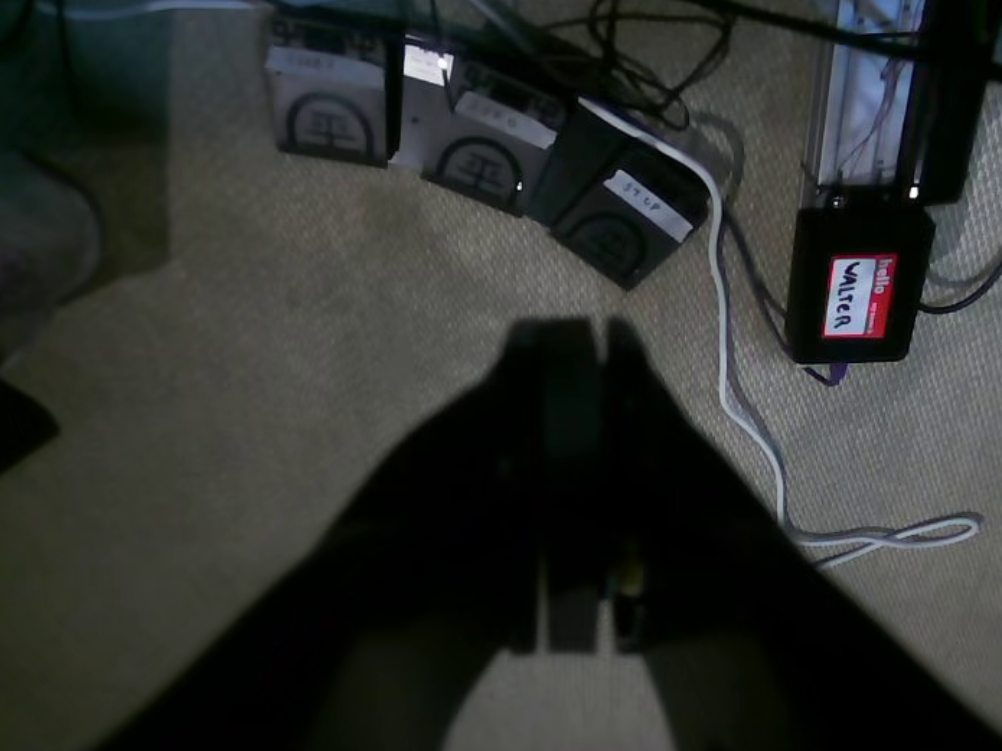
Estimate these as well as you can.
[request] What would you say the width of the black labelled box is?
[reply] 0.11 m
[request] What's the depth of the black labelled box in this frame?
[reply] 0.67 m
